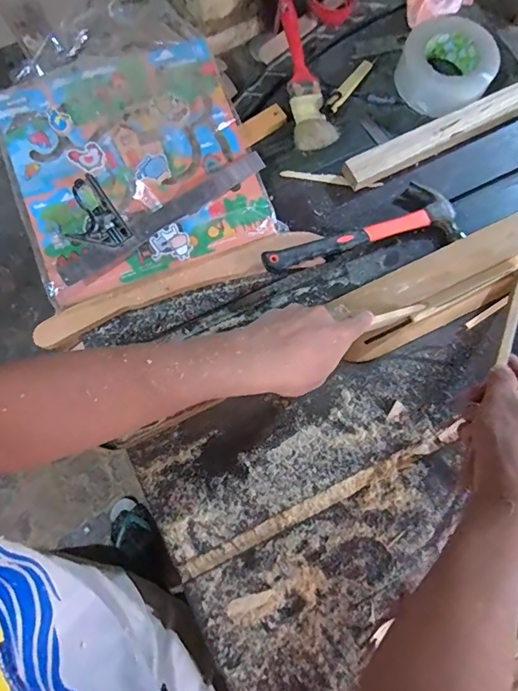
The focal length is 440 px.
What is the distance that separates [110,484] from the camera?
1.361 m

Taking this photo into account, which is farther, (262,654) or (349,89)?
(349,89)

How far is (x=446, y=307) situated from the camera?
0.584m

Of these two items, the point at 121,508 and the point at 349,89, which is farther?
the point at 121,508

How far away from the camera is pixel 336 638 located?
49.9 cm

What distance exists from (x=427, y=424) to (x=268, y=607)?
0.285 meters

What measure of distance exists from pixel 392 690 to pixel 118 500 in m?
1.169

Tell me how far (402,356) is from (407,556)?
23.8cm

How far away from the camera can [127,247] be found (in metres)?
0.554

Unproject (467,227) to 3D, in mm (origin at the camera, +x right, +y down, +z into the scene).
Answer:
(283, -161, 610)

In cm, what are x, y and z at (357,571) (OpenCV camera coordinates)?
(11.2, 25.9, 51.4)

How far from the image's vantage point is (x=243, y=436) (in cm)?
54.8

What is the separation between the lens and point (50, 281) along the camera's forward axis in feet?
1.834

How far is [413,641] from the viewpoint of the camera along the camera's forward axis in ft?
1.080

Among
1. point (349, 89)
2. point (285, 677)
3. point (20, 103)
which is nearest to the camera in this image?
point (285, 677)

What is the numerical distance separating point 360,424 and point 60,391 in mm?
359

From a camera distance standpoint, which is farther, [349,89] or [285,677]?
[349,89]

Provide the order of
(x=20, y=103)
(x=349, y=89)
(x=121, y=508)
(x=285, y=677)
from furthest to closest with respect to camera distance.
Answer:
(x=121, y=508), (x=349, y=89), (x=20, y=103), (x=285, y=677)

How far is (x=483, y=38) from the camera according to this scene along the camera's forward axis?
0.623m

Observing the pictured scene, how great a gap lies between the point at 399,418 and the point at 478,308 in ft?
0.598

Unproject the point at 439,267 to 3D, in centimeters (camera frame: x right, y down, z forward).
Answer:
(22.6, -9.8, 56.1)

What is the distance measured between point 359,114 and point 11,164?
0.491 m

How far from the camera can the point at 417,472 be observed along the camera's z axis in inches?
21.29
